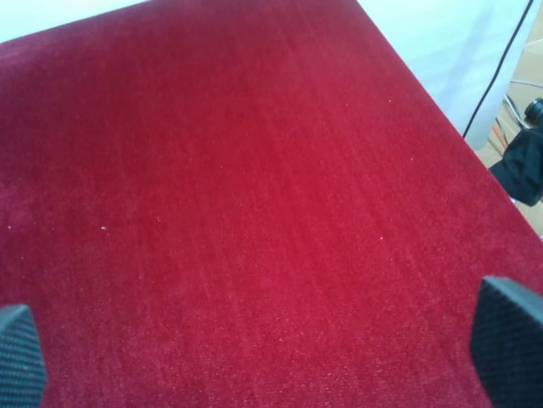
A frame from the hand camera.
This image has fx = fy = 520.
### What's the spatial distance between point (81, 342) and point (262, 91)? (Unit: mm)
Approximately 289 mm.

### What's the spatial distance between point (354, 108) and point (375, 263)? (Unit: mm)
Approximately 170 mm.

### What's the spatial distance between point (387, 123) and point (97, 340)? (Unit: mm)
Approximately 311 mm.

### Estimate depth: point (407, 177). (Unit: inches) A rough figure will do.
Close to 18 in.

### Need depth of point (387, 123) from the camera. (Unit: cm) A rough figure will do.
49 cm from the camera.

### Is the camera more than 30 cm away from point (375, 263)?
Yes.

